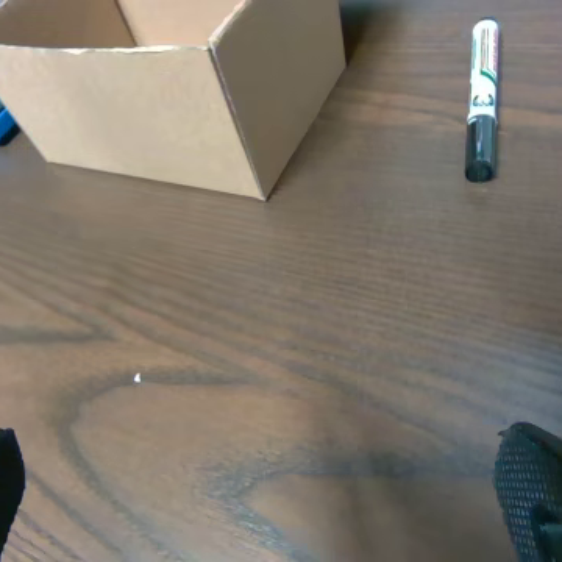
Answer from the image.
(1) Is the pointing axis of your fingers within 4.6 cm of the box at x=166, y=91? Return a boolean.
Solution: false
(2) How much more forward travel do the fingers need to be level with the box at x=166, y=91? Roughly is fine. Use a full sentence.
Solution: Counting only the direction the gripper points, the box at x=166, y=91 is ahead of the jaw tips by 19 cm.
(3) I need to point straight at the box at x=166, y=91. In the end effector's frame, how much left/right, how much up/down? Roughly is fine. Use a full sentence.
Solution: The sideways and vertical offset from the gripper's axis to the box at x=166, y=91 is 4 cm left and 5 cm up.
